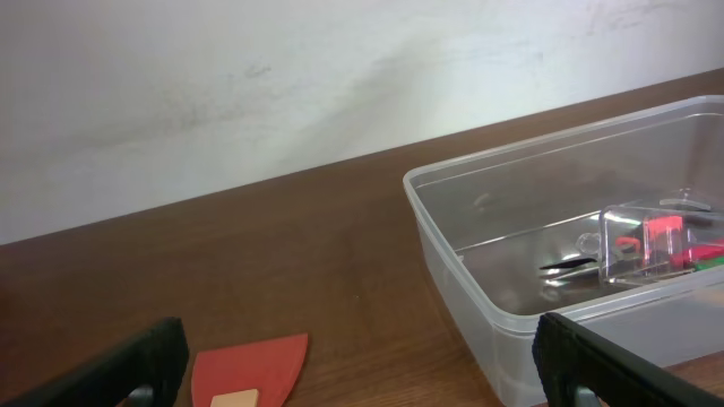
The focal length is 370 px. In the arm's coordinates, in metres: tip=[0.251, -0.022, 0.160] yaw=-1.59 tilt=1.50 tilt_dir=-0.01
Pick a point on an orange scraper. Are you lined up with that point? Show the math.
Orange scraper: pixel (257, 366)
Going straight down, the gripper lands: below the image
Error right in the image ≈ -0.115 m
Error up in the image ≈ 0.121 m
Image right, in the arm's axes = (cos(yaw), sin(yaw)) = (cos(-1.59), sin(-1.59)) = (-0.019, -1.000)
Image up, in the arm's axes = (-sin(yaw), cos(yaw)) = (1.000, -0.019)
Move = error right × image right + error up × image up = -0.115 × (-0.019, -1.000) + 0.121 × (1.000, -0.019) = (0.123, 0.113) m
New position = tip + move = (0.251, -0.022) + (0.123, 0.113) = (0.374, 0.091) m
Distance to move = √(0.123² + 0.113²) = 0.167 m
Lined up (within 0.02 m)? 0.167 ≥ 0.02, so no
